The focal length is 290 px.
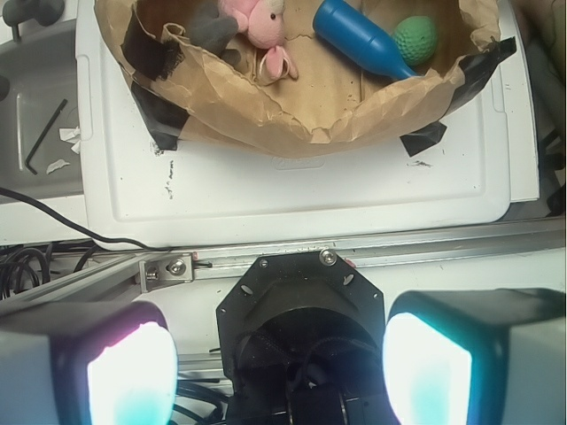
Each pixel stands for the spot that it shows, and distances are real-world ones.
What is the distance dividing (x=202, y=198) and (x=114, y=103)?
0.460 feet

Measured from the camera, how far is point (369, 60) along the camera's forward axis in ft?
0.831

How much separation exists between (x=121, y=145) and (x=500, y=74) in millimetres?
417

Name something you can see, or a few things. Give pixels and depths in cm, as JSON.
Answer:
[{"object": "gray animal", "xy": [215, 29], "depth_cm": 22.7}, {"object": "metal rail", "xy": [372, 253], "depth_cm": 30.8}, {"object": "white tray", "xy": [292, 190], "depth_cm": 30.4}]

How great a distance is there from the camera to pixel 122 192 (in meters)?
0.308

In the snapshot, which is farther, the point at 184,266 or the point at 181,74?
the point at 184,266

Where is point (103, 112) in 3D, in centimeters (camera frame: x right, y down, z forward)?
(-17.8, -11.0, 30.2)

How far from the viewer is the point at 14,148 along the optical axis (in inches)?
15.24

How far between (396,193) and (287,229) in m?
0.119

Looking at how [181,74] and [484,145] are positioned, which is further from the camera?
[484,145]

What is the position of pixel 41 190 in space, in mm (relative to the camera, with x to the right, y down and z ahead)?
(-315, -35, 383)

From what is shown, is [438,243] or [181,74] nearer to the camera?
[181,74]

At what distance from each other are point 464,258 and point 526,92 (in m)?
0.197

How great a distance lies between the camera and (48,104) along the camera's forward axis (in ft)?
1.262

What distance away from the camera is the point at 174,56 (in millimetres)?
157

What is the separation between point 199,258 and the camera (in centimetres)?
31.3

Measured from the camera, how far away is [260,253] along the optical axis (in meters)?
0.311

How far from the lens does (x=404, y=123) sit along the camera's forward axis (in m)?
0.174
